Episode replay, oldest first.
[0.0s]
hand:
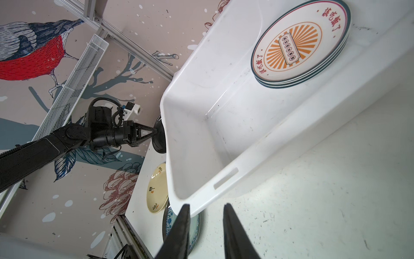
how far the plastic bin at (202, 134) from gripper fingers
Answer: ~31.7 cm
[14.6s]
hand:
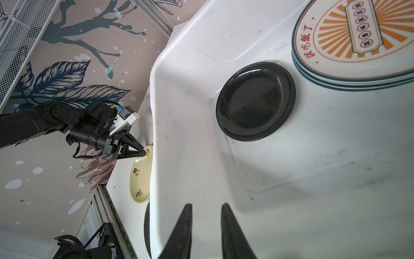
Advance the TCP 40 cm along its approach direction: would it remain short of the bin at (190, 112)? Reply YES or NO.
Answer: NO
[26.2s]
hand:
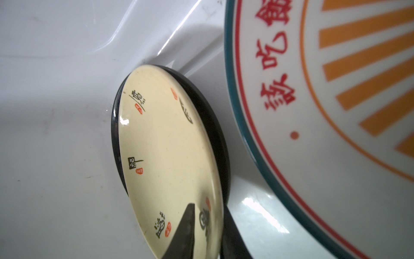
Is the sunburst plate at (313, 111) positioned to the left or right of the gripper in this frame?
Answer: Right
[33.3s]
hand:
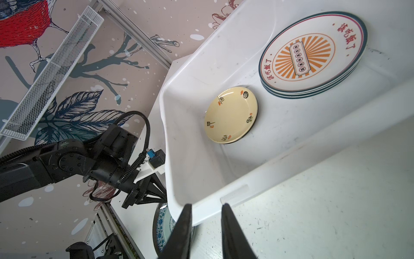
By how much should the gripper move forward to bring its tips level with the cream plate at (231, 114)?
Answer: ~29.6 cm
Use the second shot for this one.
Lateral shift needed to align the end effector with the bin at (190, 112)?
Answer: 3.0 cm left
